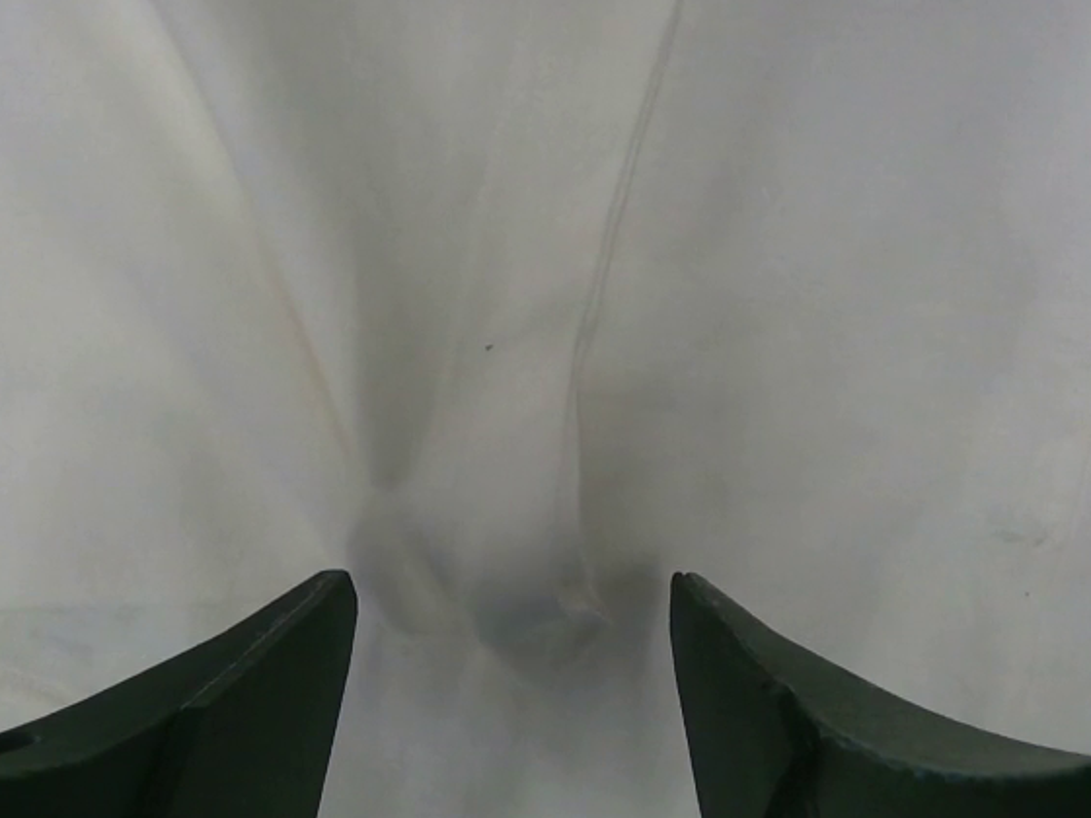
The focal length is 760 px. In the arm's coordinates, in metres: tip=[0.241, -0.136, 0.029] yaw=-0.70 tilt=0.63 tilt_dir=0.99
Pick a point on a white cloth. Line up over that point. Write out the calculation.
White cloth: pixel (525, 304)
Where the gripper would land: (521, 552)
Offset right in the image ≈ 0.000 m
Offset up in the image ≈ 0.054 m
Image right, in the arm's axes = (cos(yaw), sin(yaw)) = (cos(-0.70), sin(-0.70)) = (0.765, -0.644)
Image up, in the arm's axes = (-sin(yaw), cos(yaw)) = (0.644, 0.765)
Move = offset right × image right + offset up × image up = 0.000 × (0.765, -0.644) + 0.054 × (0.644, 0.765) = (0.035, 0.041) m
New position = tip + move = (0.241, -0.136) + (0.035, 0.041) = (0.276, -0.095) m
Distance to move = √(0.035² + 0.041²) = 0.054 m
Lined up before moving (within 0.02 m)? 0.054 ≥ 0.02, so no
